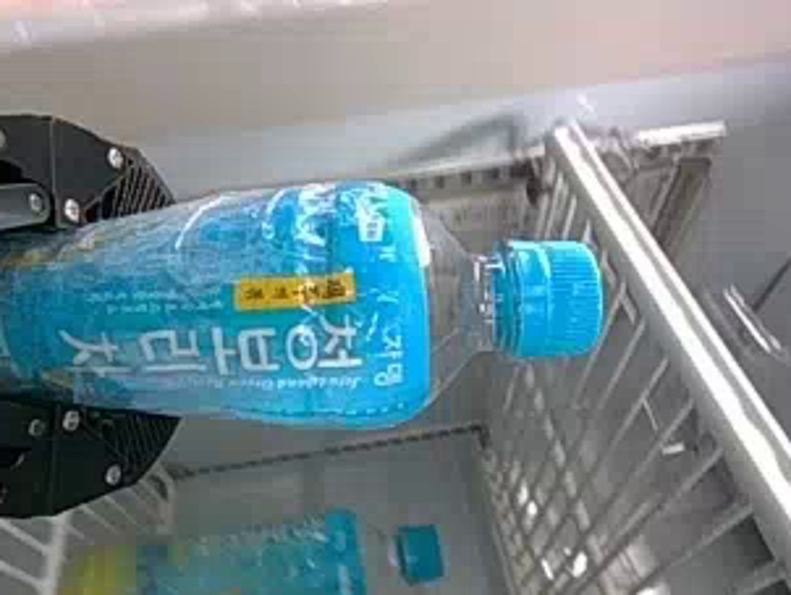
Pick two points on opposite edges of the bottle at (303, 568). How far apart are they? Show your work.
Real size ≈ 20.3 cm
Endpoints: (64, 568), (443, 568)
Size in pixels = 443 − 64 = 379 px
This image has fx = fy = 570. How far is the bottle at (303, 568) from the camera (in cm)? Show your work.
Distance from the camera = focal length × real size / size in pixels = 570 × 20.3 / 379 = 30.5 cm
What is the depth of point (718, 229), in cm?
35.0
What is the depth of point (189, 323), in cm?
10.7
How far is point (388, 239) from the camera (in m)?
0.097
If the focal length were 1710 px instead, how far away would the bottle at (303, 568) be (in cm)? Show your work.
Distance from the camera = focal length × real size / size in pixels = 1710 × 20.3 / 379 = 91.6 cm
